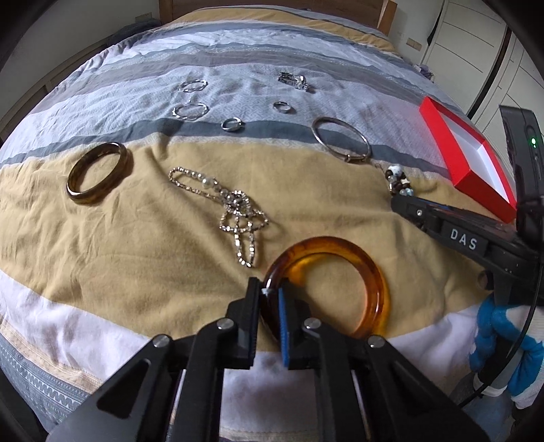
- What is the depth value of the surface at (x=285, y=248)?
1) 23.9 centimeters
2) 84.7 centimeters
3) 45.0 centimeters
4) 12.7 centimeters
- 4
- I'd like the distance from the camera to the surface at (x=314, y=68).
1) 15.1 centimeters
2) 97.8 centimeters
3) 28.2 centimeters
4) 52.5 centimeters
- 3
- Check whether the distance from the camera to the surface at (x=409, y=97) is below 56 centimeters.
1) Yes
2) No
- 1
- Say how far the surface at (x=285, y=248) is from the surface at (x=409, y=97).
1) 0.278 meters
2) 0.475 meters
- 2
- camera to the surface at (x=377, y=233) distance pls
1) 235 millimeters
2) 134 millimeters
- 2
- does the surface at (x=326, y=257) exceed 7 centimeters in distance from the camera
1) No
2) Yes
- 2
